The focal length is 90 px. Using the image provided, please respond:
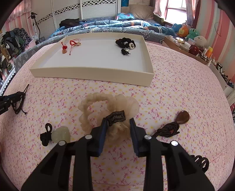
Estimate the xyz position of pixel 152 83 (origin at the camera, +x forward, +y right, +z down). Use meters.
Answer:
(0.181, 0.072, -0.028)

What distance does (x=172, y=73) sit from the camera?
0.679 feet

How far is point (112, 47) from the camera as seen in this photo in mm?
262

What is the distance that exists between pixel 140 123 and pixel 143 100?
42 mm

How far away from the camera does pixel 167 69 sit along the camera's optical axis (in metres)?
0.215

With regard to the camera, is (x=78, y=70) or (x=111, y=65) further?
(x=111, y=65)

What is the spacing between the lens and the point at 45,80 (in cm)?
17.9

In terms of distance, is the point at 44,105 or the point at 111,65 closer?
the point at 44,105

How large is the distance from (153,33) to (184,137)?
0.714 m

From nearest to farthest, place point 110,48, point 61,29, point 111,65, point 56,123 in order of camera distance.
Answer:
point 56,123, point 111,65, point 110,48, point 61,29

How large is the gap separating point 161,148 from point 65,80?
21.0 centimetres

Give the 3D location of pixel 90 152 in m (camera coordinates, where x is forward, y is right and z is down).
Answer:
(0.061, -0.022, 0.045)

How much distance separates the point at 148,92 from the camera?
165mm

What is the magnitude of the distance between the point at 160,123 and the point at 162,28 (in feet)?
3.206

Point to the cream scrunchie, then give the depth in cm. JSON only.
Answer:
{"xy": [108, 108], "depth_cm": 12.3}

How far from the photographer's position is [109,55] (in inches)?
9.14

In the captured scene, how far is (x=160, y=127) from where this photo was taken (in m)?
0.127

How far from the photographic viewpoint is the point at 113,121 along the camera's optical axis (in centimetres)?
11.1
